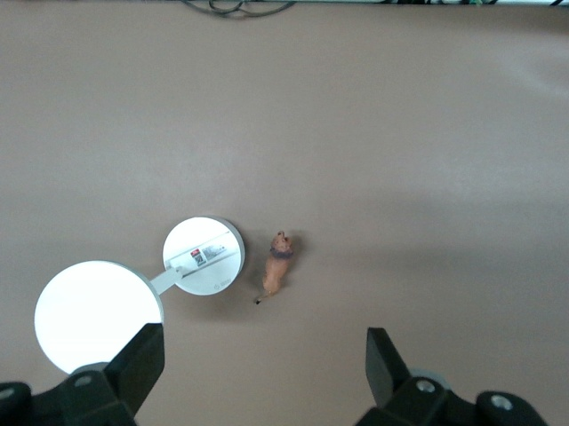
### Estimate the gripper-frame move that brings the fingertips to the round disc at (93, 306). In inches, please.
left 6.9 inches; down 1.5 inches; forward 6.3 inches

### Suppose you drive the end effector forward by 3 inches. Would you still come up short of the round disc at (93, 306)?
yes

